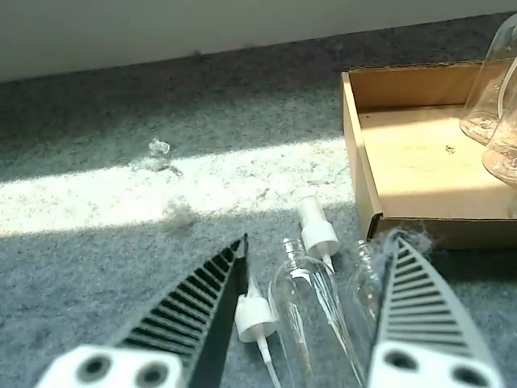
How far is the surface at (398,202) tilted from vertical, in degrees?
89 degrees
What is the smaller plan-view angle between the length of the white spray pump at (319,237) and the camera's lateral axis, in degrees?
74 degrees
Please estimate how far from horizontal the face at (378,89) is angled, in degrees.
83 degrees
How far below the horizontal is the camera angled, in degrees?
51 degrees
